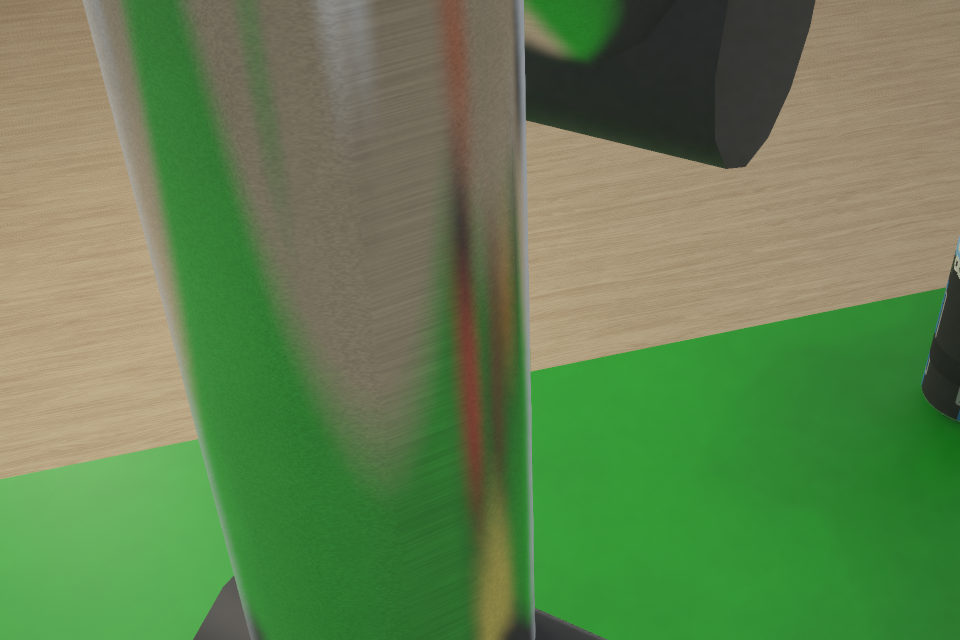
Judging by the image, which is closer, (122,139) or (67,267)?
(122,139)

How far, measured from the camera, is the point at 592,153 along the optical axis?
216.8 cm

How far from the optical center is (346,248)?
20.7 cm

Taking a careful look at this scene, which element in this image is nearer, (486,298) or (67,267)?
(486,298)

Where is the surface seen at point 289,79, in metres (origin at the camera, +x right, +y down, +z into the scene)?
(-0.031, -0.039, 0.187)

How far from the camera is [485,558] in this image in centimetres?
27.6

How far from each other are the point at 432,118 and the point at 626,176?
1.930 meters

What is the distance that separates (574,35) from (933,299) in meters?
0.458

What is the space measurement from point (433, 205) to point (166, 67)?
51mm

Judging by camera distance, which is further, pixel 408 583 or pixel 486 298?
pixel 408 583

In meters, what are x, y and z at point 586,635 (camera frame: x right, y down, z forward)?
(0.032, 0.095, 0.350)

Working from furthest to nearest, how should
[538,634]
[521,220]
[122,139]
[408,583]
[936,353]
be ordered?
1. [936,353]
2. [538,634]
3. [408,583]
4. [521,220]
5. [122,139]

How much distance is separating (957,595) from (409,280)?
16.29 inches

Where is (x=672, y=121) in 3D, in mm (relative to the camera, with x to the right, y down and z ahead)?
(61, -63, 367)

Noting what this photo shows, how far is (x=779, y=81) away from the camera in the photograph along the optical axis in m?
0.411

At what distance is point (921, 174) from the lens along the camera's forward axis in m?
2.072

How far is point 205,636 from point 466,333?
0.169 m

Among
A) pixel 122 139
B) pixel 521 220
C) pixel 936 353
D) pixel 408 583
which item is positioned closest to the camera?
pixel 122 139

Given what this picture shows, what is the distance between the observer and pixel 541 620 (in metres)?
0.353

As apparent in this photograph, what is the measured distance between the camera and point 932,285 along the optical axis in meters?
1.804

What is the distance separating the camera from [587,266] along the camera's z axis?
1.873 m

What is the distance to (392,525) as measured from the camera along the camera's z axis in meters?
0.252

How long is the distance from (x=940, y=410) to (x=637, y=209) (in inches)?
55.26
